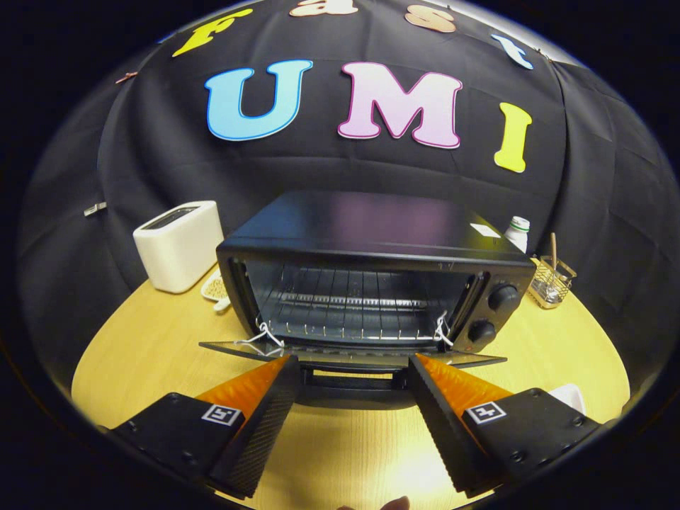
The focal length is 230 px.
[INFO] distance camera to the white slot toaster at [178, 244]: 0.381 m.
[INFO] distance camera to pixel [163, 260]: 0.356 m.
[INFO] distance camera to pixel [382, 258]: 0.190 m.
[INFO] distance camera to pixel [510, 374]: 0.233 m.
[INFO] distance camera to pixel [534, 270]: 0.186 m.
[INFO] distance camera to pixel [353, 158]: 0.614 m.
